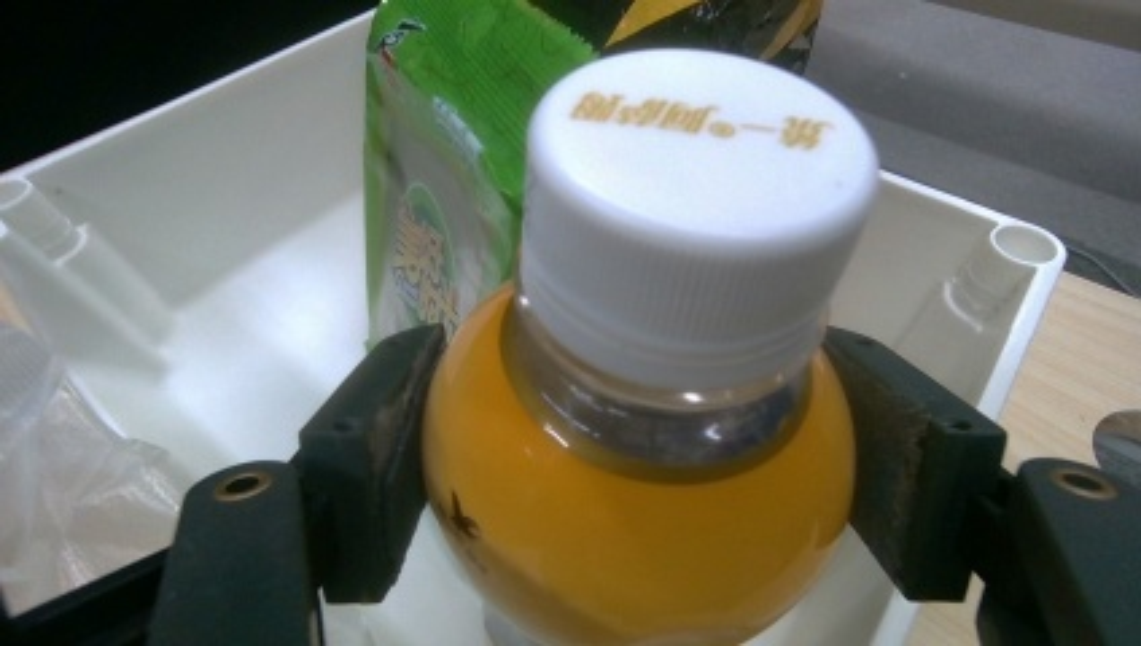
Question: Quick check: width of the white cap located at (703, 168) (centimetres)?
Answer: 2.9 centimetres.

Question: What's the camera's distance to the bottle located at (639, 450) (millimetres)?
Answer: 62 millimetres.

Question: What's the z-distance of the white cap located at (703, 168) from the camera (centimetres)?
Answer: 4.9 centimetres.

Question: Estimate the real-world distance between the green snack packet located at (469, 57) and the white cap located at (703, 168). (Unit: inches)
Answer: 3.7 inches.

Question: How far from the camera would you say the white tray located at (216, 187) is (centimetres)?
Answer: 25.3 centimetres.

